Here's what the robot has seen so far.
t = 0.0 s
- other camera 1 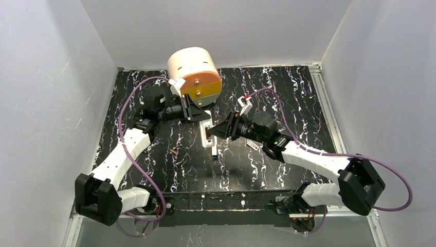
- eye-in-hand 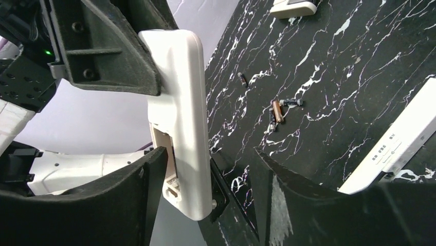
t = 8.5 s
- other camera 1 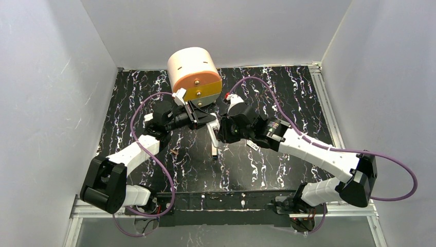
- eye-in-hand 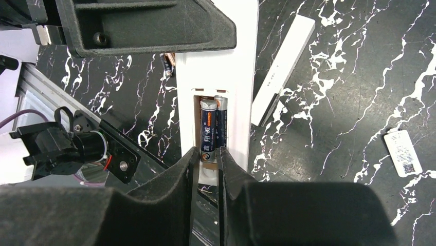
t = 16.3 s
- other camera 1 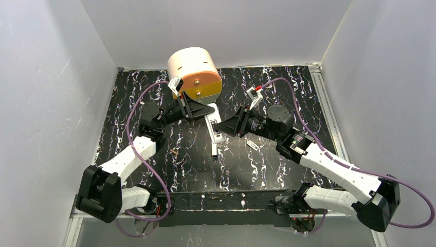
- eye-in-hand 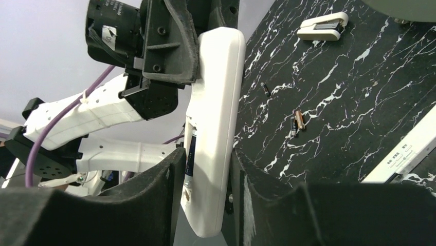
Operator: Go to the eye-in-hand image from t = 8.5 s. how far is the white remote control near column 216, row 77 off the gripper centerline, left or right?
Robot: 0.3 inches to the right
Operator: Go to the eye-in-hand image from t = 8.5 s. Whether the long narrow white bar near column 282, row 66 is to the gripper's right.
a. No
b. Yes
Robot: b
